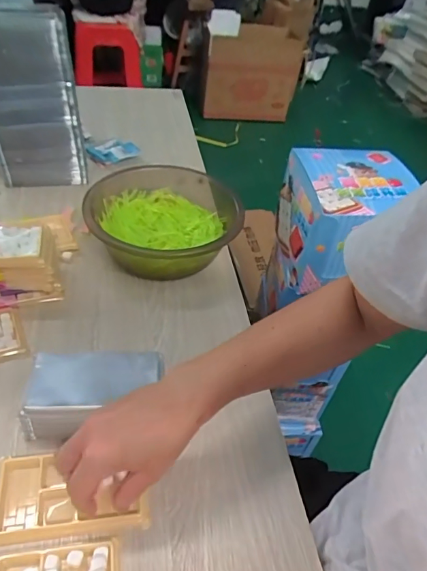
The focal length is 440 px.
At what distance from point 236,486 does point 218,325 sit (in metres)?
0.222

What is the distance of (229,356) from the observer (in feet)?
1.202

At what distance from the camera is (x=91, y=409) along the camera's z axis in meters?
0.411

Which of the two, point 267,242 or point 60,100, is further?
point 267,242

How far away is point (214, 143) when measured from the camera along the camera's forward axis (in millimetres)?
2656

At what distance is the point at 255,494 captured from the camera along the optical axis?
41.1 cm

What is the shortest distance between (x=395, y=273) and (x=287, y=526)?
0.245 m

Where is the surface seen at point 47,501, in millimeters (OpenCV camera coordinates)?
(-153, 198, 381)

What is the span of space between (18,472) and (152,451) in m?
0.163

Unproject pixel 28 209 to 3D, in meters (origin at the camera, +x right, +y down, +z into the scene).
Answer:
(-0.332, -0.135, 0.776)

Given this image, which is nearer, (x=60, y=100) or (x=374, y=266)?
(x=374, y=266)

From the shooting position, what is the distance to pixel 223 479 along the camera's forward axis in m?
0.421

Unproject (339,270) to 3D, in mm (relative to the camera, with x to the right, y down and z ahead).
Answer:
(164, -19, 581)

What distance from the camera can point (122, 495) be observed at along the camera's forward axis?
356 mm

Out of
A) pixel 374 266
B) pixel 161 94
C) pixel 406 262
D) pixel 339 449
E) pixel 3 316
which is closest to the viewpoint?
pixel 406 262

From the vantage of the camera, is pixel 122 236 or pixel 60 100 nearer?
pixel 122 236

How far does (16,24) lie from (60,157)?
0.639 feet

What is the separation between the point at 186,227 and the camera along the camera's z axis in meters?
0.666

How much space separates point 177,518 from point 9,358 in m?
0.266

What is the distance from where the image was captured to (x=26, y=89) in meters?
0.684

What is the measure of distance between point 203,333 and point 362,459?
1.796ft

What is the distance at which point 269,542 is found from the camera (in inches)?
14.87

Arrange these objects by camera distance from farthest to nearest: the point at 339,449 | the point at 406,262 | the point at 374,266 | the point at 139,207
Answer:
the point at 339,449
the point at 139,207
the point at 374,266
the point at 406,262
